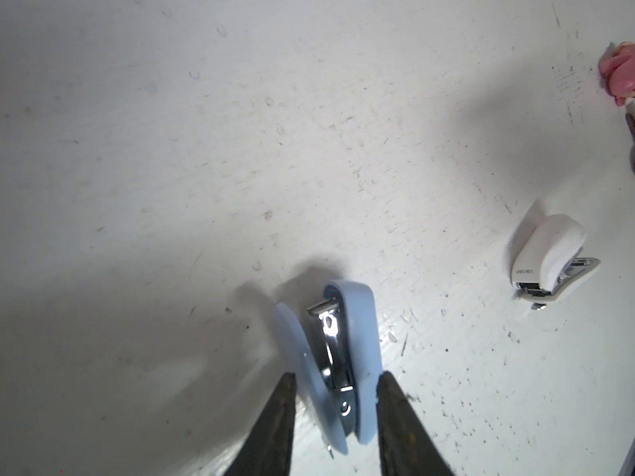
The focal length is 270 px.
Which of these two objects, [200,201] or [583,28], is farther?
[583,28]

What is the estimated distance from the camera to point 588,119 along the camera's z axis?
0.229 m

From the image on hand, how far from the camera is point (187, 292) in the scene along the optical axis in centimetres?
10.9

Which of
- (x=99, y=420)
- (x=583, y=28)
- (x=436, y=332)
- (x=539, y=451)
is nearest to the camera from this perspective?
(x=99, y=420)

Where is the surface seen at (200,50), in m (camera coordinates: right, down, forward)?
(-0.049, -0.075, 0.116)

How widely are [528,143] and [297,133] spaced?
183 millimetres

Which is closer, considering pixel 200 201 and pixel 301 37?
pixel 200 201

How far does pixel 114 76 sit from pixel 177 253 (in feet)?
0.218

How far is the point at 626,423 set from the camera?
0.211m

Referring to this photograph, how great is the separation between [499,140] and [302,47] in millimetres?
146

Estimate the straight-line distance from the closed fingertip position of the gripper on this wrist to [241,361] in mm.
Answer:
42

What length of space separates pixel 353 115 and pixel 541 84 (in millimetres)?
187

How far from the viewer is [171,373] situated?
4.15 inches

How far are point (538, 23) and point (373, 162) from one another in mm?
218

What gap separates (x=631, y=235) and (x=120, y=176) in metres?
0.402

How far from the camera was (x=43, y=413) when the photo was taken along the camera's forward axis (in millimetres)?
93

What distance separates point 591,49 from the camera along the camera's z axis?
0.799 feet

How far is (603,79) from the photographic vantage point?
9.71 inches

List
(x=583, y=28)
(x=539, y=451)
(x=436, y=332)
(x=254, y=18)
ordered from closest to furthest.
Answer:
(x=254, y=18)
(x=436, y=332)
(x=539, y=451)
(x=583, y=28)

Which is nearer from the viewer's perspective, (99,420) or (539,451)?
(99,420)

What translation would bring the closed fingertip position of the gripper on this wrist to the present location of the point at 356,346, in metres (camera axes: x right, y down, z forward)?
(0.010, -0.009, 0.009)

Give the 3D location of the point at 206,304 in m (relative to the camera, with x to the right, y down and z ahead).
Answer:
(-0.043, 0.025, 0.111)

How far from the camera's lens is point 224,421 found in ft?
0.364

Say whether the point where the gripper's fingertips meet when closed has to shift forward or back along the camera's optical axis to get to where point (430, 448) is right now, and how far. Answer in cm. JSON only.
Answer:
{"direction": "back", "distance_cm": 3.3}

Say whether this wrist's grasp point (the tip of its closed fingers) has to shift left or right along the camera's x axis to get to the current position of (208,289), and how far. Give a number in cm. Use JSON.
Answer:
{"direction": "left", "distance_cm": 4.9}

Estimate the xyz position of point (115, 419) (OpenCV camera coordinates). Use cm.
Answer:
(-6.9, 5.9, 9.9)

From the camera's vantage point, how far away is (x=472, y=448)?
0.153 metres
